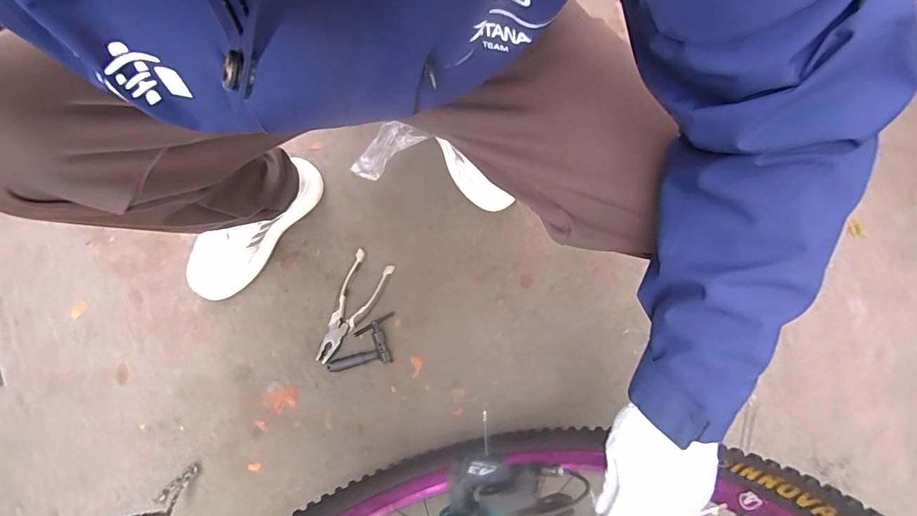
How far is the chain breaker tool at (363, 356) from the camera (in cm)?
73.5
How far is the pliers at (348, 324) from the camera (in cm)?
75.5
